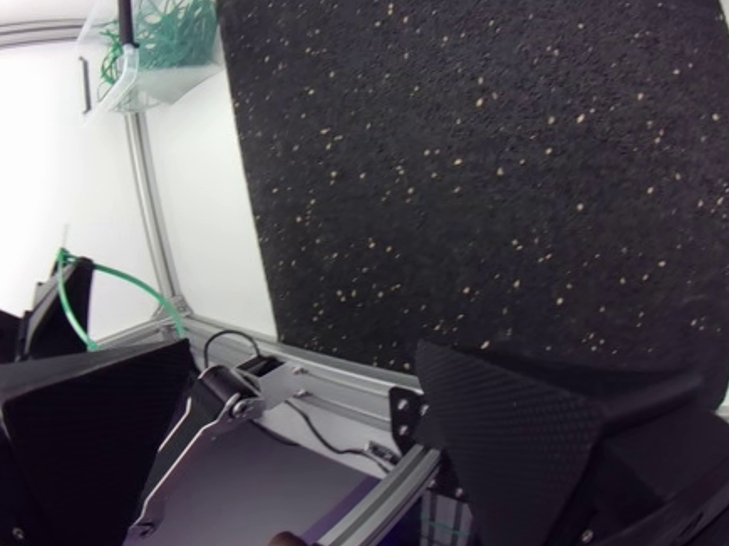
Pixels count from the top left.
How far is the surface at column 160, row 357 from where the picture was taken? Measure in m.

0.088

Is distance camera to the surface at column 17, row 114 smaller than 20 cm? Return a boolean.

false

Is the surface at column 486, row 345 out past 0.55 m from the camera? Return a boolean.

false

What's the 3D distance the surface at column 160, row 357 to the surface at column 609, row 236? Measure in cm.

32.0

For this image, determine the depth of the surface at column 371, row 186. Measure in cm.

39.6

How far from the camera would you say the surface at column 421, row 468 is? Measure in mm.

322

